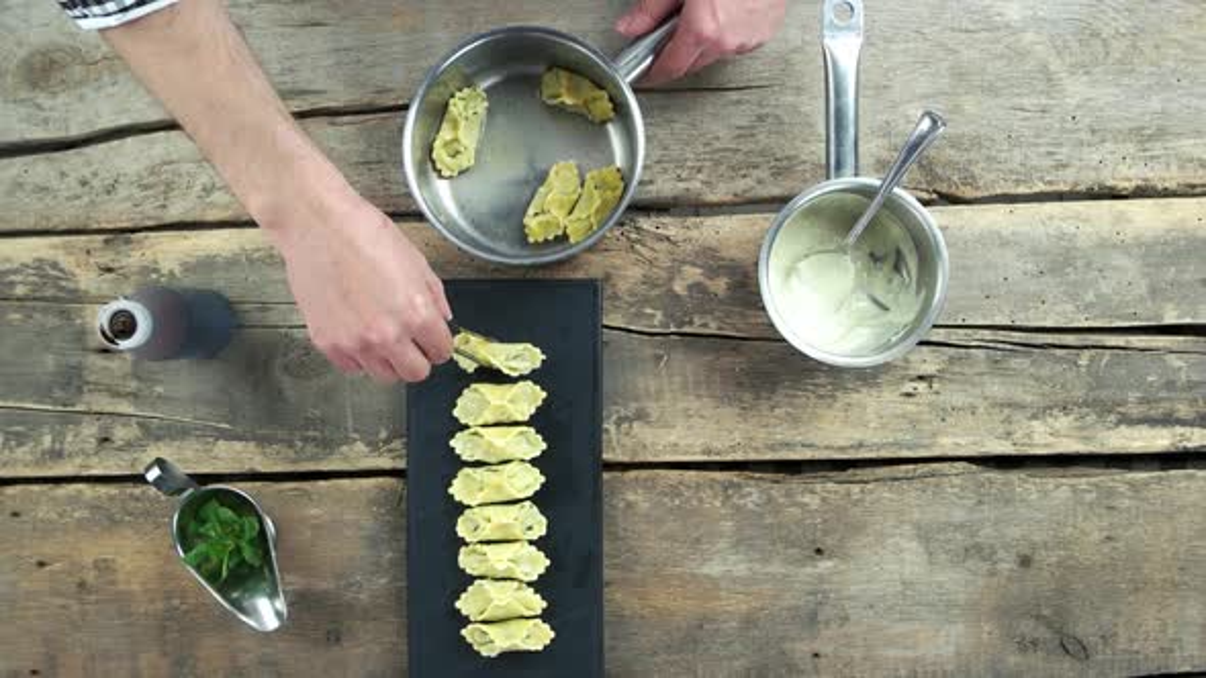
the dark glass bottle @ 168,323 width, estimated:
4.7 cm
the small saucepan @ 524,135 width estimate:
16.4 cm
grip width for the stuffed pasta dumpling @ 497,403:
2.6 cm
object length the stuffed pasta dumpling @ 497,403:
6.4 cm
